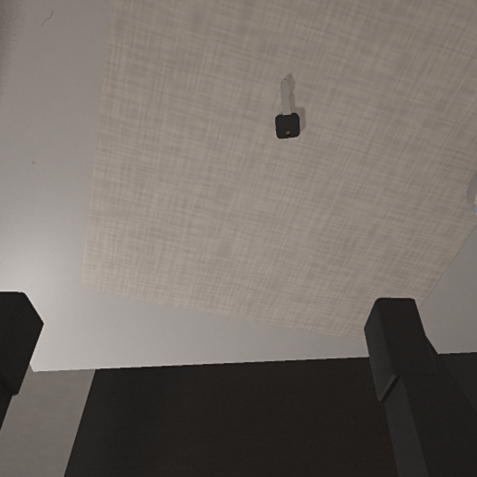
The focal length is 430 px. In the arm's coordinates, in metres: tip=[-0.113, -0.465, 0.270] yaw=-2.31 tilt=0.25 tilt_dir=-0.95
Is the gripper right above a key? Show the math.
Key: at (286, 117)
Spot straight below the gripper: (213, 70)
Offset right in the picture ≈ 0.057 m
Offset up in the picture ≈ -0.036 m
Picture right, in the arm's axes = (cos(yaw), sin(yaw)) = (cos(-2.31), sin(-2.31)) = (-0.674, -0.739)
Picture up, in the arm's axes = (-sin(yaw), cos(yaw)) = (0.739, -0.674)
Move = offset right × picture right + offset up × picture up = 0.057 × (-0.674, -0.739) + (-0.036) × (0.739, -0.674) = (-0.065, -0.018) m
Target = tip + move = (-0.113, -0.465) + (-0.065, -0.018) = (-0.178, -0.483) m
Length of the move = √((-0.065)² + (-0.018)²) = 0.067 m
Lined up (within 0.02 m)? 0.067 ≥ 0.02, so no
